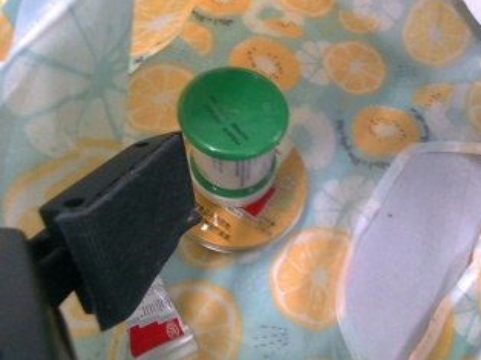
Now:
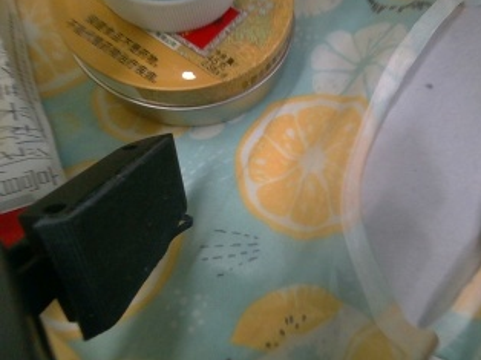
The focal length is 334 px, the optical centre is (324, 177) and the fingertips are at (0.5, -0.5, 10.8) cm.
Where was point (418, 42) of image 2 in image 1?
[382, 193]
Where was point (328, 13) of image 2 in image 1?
[324, 167]
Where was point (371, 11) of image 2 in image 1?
[351, 163]
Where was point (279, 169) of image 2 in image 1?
[297, 281]
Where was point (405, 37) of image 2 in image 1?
[374, 190]
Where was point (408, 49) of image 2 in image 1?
[376, 200]
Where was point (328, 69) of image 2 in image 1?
[325, 209]
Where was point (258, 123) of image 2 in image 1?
[282, 249]
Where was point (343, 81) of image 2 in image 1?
[335, 218]
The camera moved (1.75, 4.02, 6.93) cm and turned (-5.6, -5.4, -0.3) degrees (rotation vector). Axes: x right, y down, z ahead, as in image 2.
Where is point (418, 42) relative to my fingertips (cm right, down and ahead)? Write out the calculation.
Match in image 1: (382, 193)
Lens distortion: small
With the camera's turn undone = (382, 193) rotated by (5.6, 5.4, 0.3) degrees = (415, 161)
Parallax in y = 161 - 42 = 119 px
Pixels from centre = 161 - 177 = -16 px
Depth = (focal length · move down - pixels from centre · move ahead) / parallax = (334 · 4.02 - (-16) · 6.93) / 119 = (1342.68 - (-110.88)) / 119 = 1453.56 / 119 = 12.2 cm
Right of the camera = (x - centre x) · depth / focal length = (418 - 324) · 12.2 / 334 = 3.4 cm
Down from the camera = (y - centre y) · depth / focal length = (42 - 177) · 12.2 / 334 = -4.9 cm
From the fingertips = (right, down, depth) - fingertips = (3.4, -4.9, 12.2) - (0.5, -0.5, 10.8) = (2.9, -4.4, 1.4) cm
Would closing now pinch that exact spot? no
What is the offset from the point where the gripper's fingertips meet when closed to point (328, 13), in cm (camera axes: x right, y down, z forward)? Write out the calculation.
Match in image 1: (324, 167)
Lens distortion: small
With the camera's turn undone = (324, 167) rotated by (5.6, 5.4, 0.3) degrees = (356, 134)
Parallax in y = 134 - 13 = 121 px
Pixels from centre = 134 - 177 = -43 px
Depth = (focal length · move down - pixels from centre · move ahead) / parallax = (334 · 4.02 - (-43) · 6.93) / 121 = (1342.68 - (-297.99)) / 121 = 1640.67 / 121 = 13.6 cm
Right of the camera = (x - centre x) · depth / focal length = (328 - 324) · 13.6 / 334 = 0.2 cm
Down from the camera = (y - centre y) · depth / focal length = (13 - 177) · 13.6 / 334 = -6.7 cm
From the fingertips = (right, down, depth) - fingertips = (0.2, -6.7, 13.6) - (0.5, -0.5, 10.8) = (-0.3, -6.2, 2.8) cm
Would closing now pinch that exact spot? no
